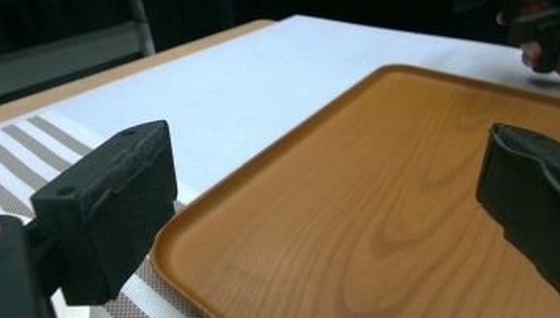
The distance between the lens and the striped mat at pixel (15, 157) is 31.7 cm.
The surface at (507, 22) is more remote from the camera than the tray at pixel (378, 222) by 13.9 cm.
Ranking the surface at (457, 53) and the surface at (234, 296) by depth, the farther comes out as the surface at (457, 53).
